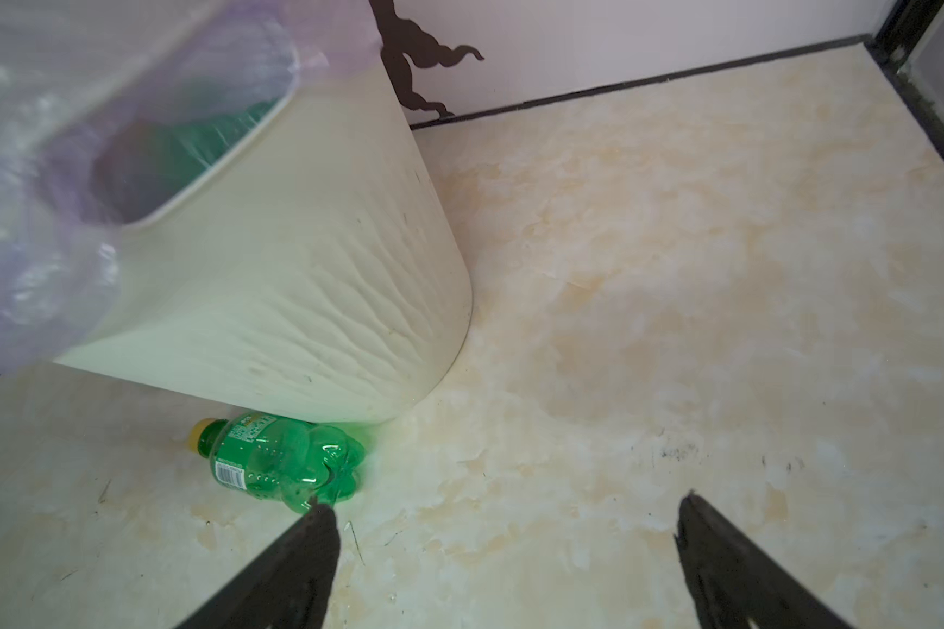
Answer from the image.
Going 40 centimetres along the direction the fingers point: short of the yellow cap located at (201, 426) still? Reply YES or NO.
NO.

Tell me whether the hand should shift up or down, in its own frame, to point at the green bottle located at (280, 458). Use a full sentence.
In the tool frame, the vertical direction toward the green bottle located at (280, 458) is down.

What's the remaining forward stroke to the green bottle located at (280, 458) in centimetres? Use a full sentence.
In the pointing direction, the distance still to close between the jaws and the green bottle located at (280, 458) is 14.4 centimetres.

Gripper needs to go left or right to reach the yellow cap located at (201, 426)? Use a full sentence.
With the gripper as reference, the yellow cap located at (201, 426) sits to the left.

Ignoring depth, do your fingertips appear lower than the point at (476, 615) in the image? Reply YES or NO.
NO.

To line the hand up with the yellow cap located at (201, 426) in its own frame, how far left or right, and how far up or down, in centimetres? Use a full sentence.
Aligning the claw with the yellow cap located at (201, 426) in the tool frame takes 26.8 centimetres to the left and 14.6 centimetres down.

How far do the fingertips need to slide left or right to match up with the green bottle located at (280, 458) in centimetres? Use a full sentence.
Centering the tool tip on the green bottle located at (280, 458) calls for a sideways translation of 17.3 centimetres to the left.

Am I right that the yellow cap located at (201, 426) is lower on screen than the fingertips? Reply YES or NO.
NO.

